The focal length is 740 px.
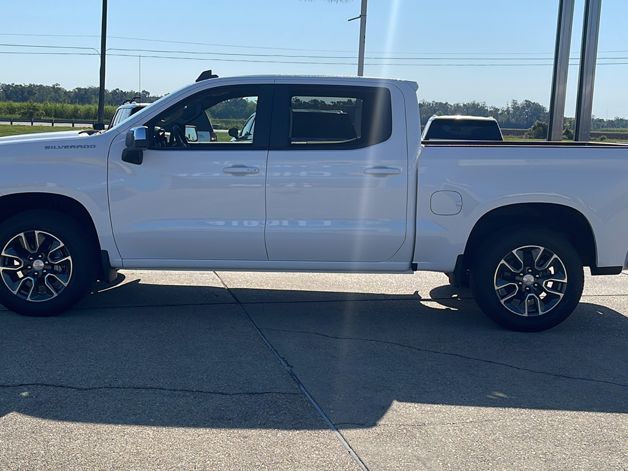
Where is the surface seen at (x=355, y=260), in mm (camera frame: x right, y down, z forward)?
(352, 215, 6264)

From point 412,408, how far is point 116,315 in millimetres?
3014

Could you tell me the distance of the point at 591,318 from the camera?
686 centimetres

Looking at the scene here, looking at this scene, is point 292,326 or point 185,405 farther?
point 292,326

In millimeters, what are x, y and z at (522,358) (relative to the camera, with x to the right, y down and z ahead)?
(1544, 915, 5555)

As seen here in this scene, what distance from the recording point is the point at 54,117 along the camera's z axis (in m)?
76.1

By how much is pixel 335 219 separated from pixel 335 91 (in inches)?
44.2

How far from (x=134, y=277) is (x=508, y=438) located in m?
5.02

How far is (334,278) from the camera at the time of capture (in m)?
8.37

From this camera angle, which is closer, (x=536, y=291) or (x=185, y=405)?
(x=185, y=405)

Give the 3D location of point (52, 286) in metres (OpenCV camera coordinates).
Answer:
(-2.20, 0.43, 6.17)

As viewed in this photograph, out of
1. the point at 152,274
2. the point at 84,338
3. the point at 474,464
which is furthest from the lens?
the point at 152,274

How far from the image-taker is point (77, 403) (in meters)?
4.33

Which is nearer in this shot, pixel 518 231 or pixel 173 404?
pixel 173 404

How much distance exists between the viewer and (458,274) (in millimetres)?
6313

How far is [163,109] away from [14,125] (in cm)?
6178

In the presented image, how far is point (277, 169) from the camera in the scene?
6109mm

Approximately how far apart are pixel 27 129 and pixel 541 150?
165ft

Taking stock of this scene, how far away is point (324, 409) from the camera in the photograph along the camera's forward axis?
14.3 ft

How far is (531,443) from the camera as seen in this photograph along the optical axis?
4008 mm

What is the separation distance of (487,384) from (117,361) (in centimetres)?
252

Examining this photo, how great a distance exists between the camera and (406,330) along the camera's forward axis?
622cm

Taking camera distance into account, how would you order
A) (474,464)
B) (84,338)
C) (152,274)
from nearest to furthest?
(474,464)
(84,338)
(152,274)
